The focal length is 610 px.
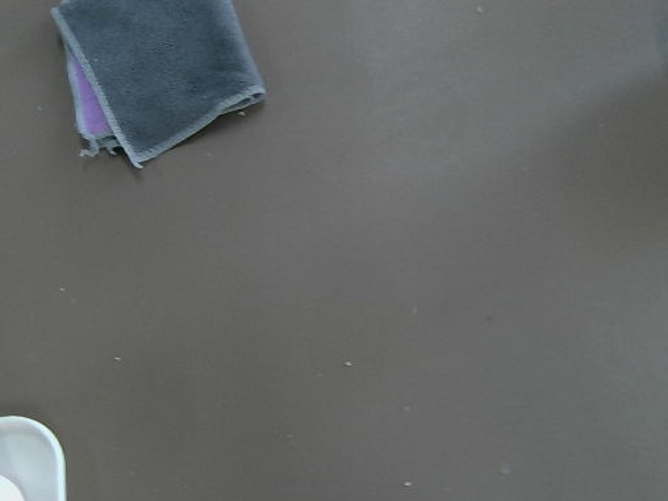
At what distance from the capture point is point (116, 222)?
0.413m

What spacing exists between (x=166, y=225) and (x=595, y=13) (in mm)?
330

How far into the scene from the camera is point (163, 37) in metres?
0.428

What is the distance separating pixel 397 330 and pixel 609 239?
0.486ft

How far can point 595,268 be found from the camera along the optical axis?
39.7 centimetres

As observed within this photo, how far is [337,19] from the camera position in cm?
43.8

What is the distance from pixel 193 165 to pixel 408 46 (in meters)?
0.171

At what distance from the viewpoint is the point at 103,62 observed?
425 millimetres

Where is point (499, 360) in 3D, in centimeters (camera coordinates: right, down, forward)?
(10.4, 7.0, 38.7)

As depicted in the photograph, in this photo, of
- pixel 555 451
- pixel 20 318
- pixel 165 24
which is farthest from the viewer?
pixel 165 24

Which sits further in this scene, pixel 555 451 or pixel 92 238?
pixel 92 238

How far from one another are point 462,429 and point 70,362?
257mm

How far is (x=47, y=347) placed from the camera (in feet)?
1.303

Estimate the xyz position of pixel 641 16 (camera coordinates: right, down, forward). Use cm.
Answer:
(21.0, -16.1, 43.0)

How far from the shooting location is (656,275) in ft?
1.295

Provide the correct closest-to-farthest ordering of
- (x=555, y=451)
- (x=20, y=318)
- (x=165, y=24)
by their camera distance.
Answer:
(x=555, y=451) < (x=20, y=318) < (x=165, y=24)

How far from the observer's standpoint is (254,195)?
413mm

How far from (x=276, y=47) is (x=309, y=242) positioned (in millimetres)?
144

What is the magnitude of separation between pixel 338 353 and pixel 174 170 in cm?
16.9

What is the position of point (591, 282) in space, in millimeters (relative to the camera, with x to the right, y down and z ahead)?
(163, 20, 395)

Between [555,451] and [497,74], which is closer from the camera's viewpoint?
[555,451]

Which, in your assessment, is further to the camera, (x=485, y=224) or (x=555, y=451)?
(x=485, y=224)

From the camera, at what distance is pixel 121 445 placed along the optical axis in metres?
0.383
